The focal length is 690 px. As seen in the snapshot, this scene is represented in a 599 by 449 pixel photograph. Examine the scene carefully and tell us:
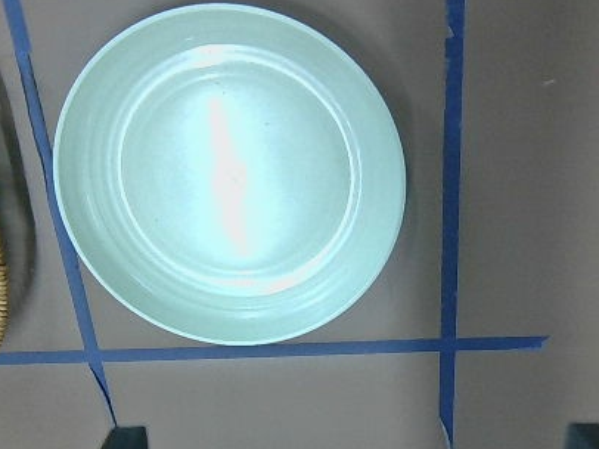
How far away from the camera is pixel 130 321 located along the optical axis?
1.480 ft

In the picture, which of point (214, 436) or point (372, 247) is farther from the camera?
point (214, 436)

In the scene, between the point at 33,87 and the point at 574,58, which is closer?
the point at 574,58

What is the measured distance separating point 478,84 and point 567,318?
0.16 m

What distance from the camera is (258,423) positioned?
0.47 m

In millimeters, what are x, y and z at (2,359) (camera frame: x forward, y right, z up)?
(471, -205, -93)

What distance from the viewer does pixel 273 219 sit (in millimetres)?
410

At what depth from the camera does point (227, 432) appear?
1.570 ft

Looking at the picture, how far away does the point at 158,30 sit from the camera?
0.36 metres

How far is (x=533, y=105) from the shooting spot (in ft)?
1.26

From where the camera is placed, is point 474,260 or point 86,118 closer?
point 86,118

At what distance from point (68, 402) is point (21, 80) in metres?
0.22

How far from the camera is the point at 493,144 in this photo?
392mm

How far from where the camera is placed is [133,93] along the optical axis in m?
0.39

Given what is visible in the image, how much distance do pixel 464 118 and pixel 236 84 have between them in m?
0.13

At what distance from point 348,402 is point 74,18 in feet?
0.95

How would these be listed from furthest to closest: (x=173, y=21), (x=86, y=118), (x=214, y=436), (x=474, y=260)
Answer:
(x=214, y=436), (x=474, y=260), (x=86, y=118), (x=173, y=21)

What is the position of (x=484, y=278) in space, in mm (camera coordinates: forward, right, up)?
(422, 114, -33)

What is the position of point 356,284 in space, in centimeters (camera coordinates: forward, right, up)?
(40.5, 3.3, -3.5)

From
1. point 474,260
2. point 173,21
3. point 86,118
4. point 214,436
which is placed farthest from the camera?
point 214,436

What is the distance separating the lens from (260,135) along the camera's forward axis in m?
0.39

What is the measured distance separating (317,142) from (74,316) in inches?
7.93

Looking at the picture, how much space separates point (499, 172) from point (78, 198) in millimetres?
242
